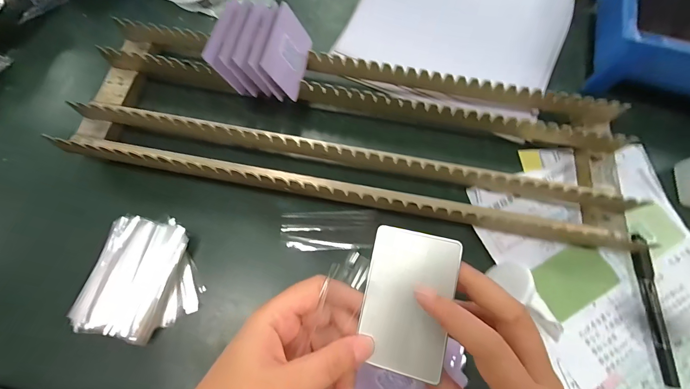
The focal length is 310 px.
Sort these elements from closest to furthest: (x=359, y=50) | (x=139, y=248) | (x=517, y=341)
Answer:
(x=517, y=341) < (x=139, y=248) < (x=359, y=50)

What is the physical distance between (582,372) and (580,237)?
0.12 meters

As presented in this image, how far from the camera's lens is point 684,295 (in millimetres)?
312

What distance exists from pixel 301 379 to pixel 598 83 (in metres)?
0.46

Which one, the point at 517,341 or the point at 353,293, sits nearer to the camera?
the point at 517,341

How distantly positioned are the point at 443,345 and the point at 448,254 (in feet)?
0.18

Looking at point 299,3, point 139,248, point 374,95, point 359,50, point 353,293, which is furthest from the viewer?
point 299,3

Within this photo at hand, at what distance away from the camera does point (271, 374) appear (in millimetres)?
172

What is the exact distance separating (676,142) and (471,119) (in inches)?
11.00

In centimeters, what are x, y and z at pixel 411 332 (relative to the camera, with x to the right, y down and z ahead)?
(4.1, 8.5, 19.3)

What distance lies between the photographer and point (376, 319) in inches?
7.82

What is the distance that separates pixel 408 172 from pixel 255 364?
0.21 m

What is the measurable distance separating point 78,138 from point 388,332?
347 millimetres

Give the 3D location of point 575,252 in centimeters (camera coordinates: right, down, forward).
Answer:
(23.7, 6.0, 32.5)

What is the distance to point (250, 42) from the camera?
0.30 m

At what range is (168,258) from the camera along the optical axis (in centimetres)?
28.2

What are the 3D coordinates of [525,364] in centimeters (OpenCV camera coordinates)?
(9.9, 9.3, 17.3)

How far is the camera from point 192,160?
0.948 feet

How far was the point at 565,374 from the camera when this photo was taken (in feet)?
0.93

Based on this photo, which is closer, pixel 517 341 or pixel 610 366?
pixel 517 341

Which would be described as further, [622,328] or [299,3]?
[299,3]

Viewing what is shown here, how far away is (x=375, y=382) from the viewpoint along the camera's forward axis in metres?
0.26

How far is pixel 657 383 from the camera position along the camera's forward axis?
0.28 metres
